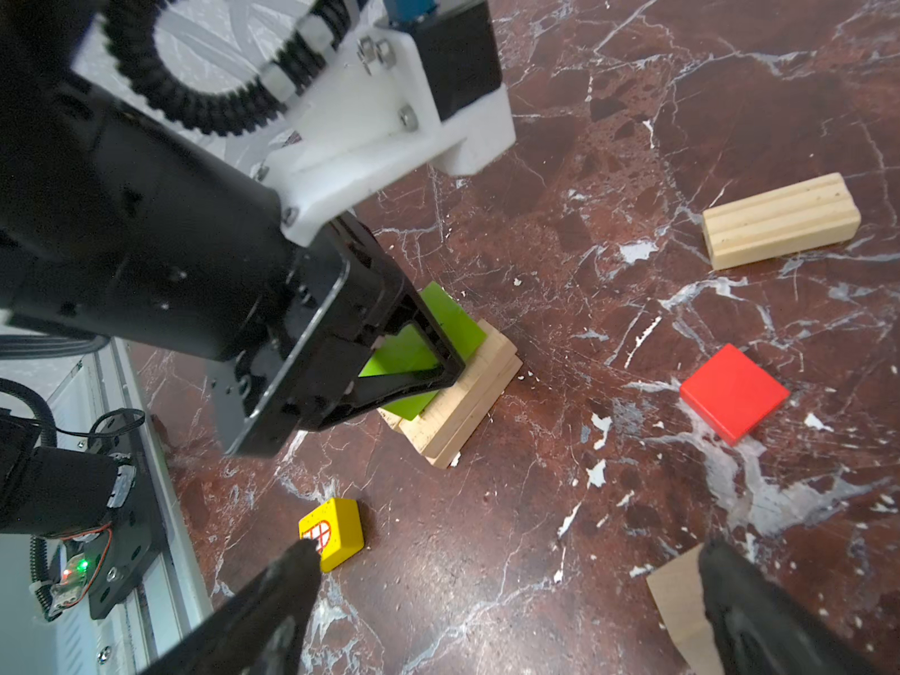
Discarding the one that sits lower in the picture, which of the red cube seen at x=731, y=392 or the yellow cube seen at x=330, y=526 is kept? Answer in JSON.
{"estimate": "the red cube"}
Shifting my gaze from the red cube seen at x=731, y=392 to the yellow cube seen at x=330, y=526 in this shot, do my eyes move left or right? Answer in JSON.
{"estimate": "left"}
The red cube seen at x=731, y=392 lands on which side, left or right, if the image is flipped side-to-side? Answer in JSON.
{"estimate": "left"}
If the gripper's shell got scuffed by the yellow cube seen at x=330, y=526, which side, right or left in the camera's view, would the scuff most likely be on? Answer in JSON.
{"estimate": "left"}
